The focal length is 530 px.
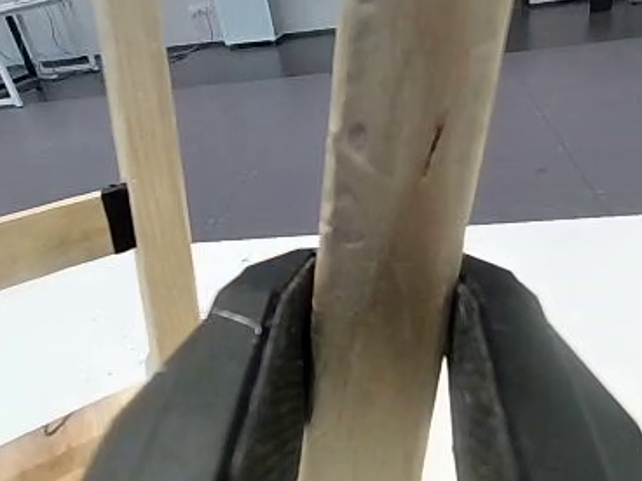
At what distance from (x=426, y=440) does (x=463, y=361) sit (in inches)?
0.91

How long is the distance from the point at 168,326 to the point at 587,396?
0.18 meters

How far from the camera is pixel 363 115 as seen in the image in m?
0.07

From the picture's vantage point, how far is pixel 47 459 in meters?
0.28

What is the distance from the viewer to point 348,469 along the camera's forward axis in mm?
94

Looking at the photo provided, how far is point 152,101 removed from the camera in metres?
0.18

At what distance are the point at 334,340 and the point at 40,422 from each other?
29.1 centimetres

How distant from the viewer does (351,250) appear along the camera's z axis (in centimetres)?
8.0

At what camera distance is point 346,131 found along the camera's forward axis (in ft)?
0.25

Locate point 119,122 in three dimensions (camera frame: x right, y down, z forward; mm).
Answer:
(-63, -38, 177)

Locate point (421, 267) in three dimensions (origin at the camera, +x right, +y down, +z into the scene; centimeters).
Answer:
(1.5, 0.4, 7.9)

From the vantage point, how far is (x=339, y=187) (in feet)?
0.26

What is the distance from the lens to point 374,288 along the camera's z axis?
0.08m

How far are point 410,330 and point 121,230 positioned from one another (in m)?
0.16

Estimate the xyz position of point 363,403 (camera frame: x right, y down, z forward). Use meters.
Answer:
(0.007, 0.027, 0.088)

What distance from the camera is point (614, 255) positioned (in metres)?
0.35
